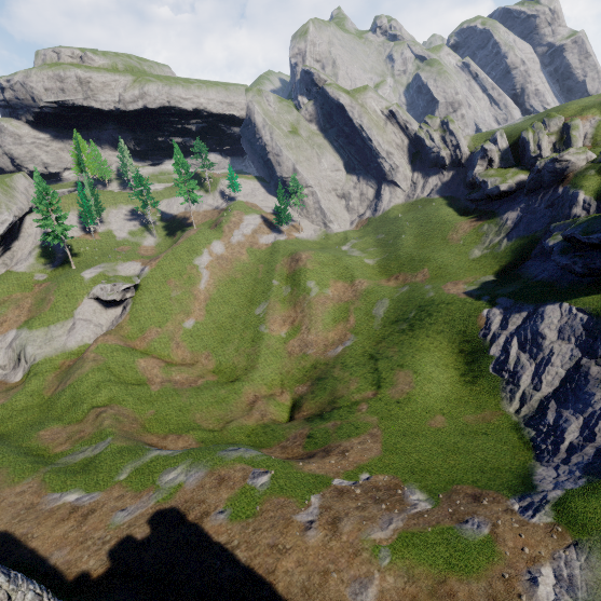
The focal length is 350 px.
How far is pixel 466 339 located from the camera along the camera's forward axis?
3935 centimetres

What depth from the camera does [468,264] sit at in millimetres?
51728

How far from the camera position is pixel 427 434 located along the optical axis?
30040 millimetres

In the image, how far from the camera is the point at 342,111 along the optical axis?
257 ft

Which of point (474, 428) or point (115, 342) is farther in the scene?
point (115, 342)

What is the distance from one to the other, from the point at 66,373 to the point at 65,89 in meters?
62.8

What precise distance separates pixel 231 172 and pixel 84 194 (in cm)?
2894

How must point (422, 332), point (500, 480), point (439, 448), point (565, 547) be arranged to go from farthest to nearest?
point (422, 332) → point (439, 448) → point (500, 480) → point (565, 547)

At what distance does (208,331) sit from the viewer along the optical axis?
5365cm

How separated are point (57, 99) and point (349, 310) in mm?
74449

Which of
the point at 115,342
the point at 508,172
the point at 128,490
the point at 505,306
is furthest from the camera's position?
the point at 508,172

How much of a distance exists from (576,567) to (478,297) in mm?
29602

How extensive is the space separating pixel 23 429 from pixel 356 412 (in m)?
34.8

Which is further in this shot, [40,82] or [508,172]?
[40,82]

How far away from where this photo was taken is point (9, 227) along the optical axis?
6096 centimetres

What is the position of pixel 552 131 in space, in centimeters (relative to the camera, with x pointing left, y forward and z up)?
(-4280, 5832, 2872)

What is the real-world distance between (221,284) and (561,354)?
1900 inches

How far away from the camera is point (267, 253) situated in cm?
6686

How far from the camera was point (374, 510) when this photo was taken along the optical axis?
834 inches

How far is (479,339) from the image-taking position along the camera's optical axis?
38.3m

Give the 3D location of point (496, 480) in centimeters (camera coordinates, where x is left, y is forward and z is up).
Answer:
(-1318, 2347, -1207)

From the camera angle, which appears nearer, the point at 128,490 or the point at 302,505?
the point at 302,505

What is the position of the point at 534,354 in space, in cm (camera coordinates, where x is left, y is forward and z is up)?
(-2197, 3263, -504)
